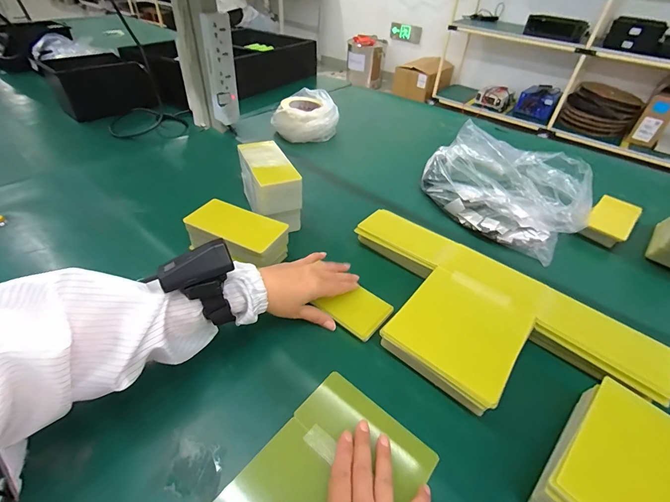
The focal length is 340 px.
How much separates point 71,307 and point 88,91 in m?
0.999

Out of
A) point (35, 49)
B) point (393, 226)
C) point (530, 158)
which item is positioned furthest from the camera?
point (35, 49)

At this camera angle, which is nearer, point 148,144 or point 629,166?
point 148,144

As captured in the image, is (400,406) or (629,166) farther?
(629,166)

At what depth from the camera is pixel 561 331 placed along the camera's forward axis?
0.408 m

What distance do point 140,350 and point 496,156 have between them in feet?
2.199

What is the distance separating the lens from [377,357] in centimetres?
41.4

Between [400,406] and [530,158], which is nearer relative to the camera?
[400,406]

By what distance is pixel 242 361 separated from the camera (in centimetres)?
39.7

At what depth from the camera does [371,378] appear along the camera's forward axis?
0.394 metres

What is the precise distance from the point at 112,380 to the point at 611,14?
9.549 feet

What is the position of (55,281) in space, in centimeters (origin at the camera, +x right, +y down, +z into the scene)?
(-22.9, 2.5, 27.7)

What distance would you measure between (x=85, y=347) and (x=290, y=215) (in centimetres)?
35.2

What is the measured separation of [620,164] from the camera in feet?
3.013

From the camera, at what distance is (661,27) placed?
1.892 m

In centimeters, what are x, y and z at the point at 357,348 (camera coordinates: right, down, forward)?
(2.8, 12.2, 42.2)

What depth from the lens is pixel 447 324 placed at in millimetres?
412

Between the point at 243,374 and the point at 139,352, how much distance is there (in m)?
0.119

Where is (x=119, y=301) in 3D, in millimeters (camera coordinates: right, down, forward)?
(-196, 46, 307)

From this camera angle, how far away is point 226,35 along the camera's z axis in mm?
738

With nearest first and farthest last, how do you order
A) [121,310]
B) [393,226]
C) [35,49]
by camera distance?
[121,310] < [393,226] < [35,49]

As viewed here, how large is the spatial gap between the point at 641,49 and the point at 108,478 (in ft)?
9.461

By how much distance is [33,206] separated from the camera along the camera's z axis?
1.928 ft
